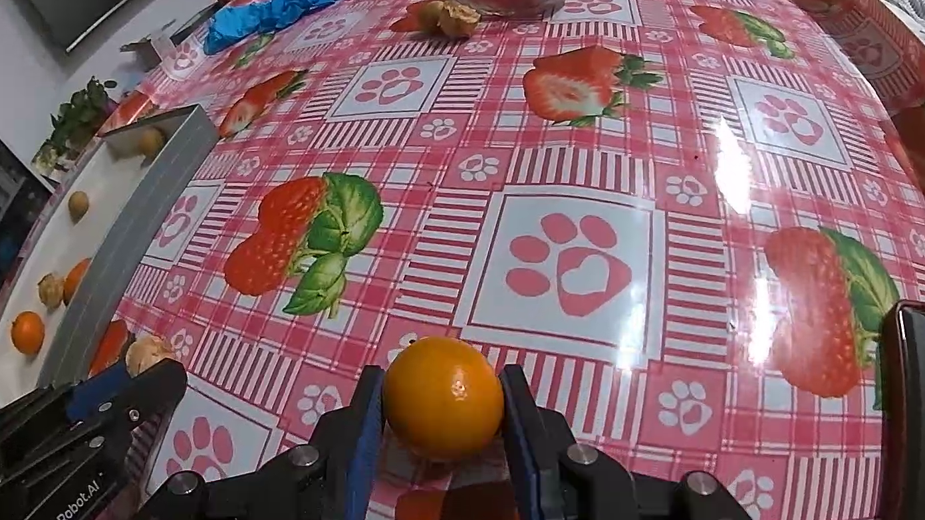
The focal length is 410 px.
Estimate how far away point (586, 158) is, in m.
0.175
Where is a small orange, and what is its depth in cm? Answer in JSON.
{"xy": [443, 398], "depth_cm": 9.5}
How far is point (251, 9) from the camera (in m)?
0.448
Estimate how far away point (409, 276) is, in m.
0.166
